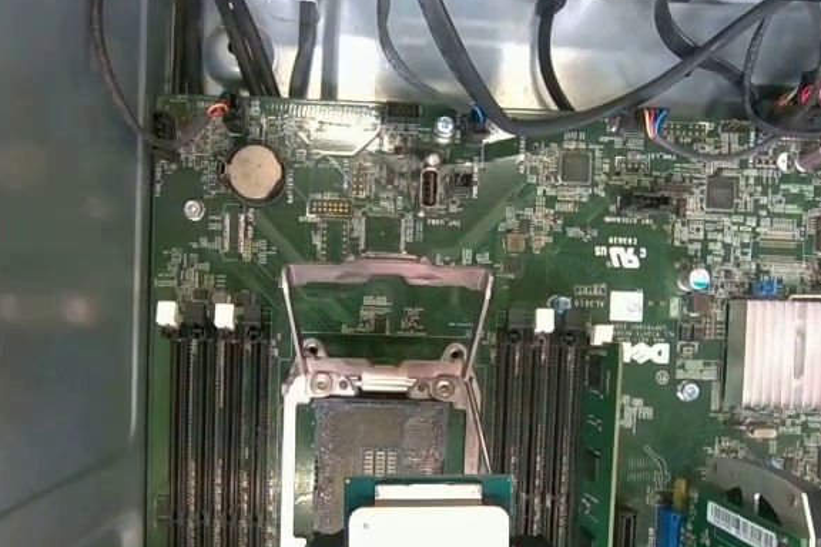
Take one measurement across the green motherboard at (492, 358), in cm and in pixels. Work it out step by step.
Actual size ≈ 22.9 cm
Opposite edges: (151, 354), (740, 362)
Size in pixels = √((740 - 151)² + (362 - 354)²) = 589 px
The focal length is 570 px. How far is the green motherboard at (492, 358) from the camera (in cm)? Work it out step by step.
Depth = focal length × actual size / size in pixels = 570 × 22.9 / 589 = 22.2 cm
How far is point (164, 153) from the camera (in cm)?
21.6
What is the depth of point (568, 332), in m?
0.208
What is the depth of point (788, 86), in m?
0.231
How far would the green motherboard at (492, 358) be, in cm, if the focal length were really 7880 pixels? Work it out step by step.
Depth = focal length × actual size / size in pixels = 7880 × 22.9 / 589 = 306.4 cm
